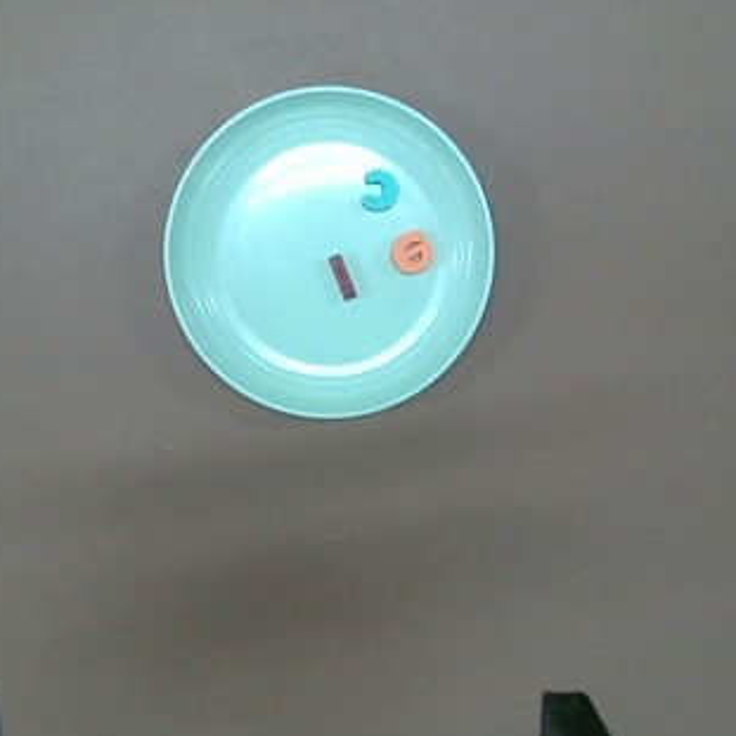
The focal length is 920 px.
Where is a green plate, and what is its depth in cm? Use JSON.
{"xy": [294, 301], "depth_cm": 57.2}
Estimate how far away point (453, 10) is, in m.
0.558
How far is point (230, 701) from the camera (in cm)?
61.4
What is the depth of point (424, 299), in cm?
57.4
